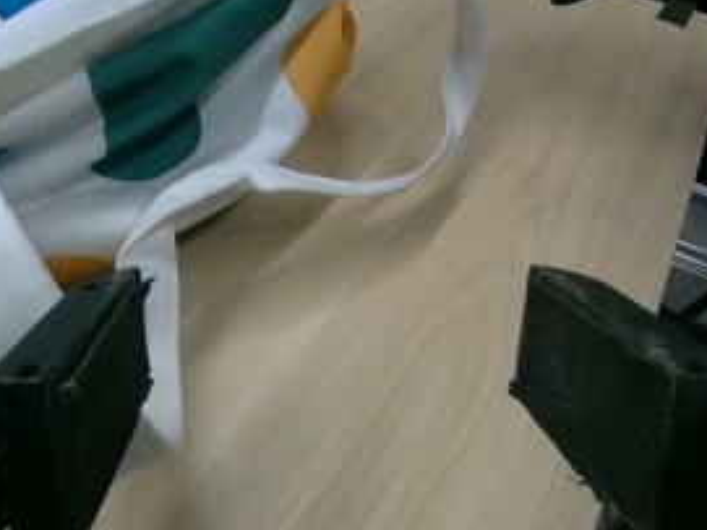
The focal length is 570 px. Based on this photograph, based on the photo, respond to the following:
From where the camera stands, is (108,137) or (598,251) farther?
(598,251)

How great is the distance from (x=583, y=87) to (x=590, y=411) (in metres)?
0.336

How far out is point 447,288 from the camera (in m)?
0.245

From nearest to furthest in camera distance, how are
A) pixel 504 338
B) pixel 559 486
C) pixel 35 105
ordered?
pixel 35 105 < pixel 559 486 < pixel 504 338

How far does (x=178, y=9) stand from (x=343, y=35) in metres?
0.080

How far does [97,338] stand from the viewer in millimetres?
76

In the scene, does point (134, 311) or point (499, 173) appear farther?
point (499, 173)

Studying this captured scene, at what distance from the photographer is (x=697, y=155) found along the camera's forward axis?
0.339 meters

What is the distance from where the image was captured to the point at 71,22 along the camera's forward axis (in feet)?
0.556

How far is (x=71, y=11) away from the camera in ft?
0.559

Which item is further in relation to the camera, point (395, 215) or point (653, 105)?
point (653, 105)

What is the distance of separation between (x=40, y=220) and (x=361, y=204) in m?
0.146

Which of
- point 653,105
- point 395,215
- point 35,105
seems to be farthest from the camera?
point 653,105

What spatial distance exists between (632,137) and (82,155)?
0.300m

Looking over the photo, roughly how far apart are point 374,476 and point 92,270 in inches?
4.52

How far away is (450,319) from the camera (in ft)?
0.767

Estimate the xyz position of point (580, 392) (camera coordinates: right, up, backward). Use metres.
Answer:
(0.032, -0.018, -0.086)

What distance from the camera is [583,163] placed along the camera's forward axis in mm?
319

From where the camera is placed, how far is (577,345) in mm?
87

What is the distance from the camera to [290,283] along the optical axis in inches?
9.17

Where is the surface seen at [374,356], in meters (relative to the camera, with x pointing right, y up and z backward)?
(0.007, -0.034, -0.216)

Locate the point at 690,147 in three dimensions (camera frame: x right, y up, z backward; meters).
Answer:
(0.190, 0.067, -0.343)

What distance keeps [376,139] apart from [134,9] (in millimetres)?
158
